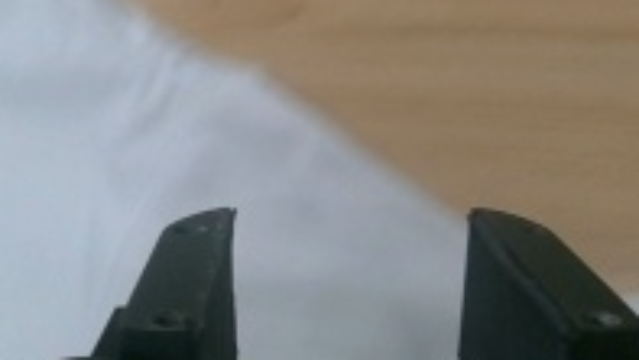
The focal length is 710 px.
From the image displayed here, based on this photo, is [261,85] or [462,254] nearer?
[462,254]

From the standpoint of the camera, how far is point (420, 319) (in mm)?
129

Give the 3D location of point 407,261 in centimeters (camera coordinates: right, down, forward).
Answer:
(1.7, 1.6, 13.5)

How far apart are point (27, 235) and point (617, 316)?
0.398 feet

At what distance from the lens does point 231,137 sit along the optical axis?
15.5 cm

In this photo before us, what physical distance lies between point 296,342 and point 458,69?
69 millimetres

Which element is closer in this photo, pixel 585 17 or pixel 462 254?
pixel 462 254

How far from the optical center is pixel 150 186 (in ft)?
0.496

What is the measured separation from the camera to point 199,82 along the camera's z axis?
164mm

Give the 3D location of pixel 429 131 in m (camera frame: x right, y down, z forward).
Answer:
(0.023, -0.010, 0.150)

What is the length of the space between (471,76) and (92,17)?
0.095 metres

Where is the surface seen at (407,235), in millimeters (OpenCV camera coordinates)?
(17, 11, 138)

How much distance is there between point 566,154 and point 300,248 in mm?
56

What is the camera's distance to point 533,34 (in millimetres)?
158

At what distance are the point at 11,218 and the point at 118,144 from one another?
28mm

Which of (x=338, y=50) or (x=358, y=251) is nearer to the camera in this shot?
(x=358, y=251)

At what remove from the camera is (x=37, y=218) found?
5.95 inches

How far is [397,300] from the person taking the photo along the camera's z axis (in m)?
0.132

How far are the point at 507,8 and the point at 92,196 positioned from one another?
10.2 centimetres

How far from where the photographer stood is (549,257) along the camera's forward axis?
0.085 metres

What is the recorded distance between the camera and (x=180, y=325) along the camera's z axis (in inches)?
2.86
